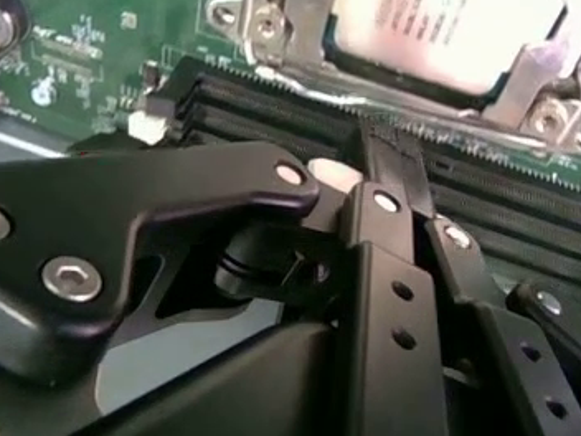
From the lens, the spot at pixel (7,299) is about 0.068 metres away.
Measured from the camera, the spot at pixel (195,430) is 0.068 metres away.
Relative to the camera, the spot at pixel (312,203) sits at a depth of 0.115 metres.
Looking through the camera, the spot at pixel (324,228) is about 0.115 metres away.
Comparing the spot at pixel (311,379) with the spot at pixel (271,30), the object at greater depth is the spot at pixel (271,30).
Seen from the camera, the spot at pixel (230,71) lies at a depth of 0.173 metres.
